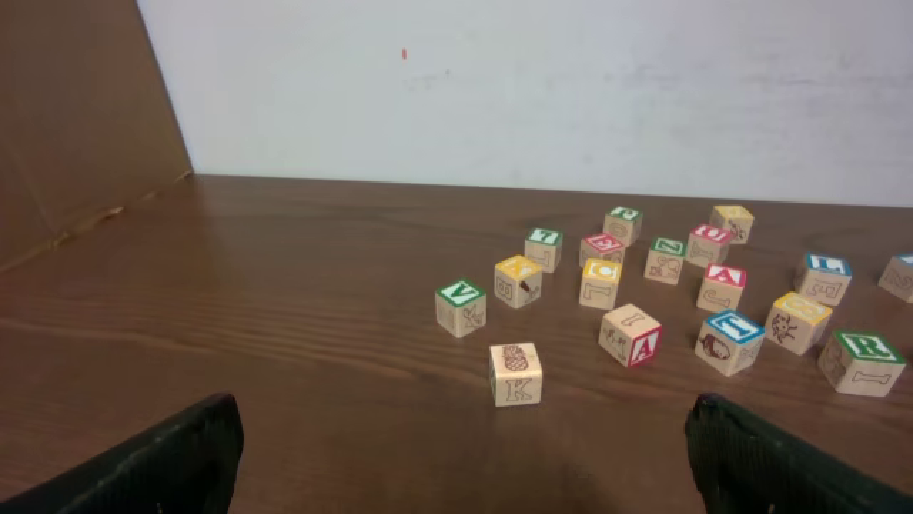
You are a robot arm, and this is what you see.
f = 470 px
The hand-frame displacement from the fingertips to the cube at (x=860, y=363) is 26 cm right, 12 cm down and 17 cm forward.
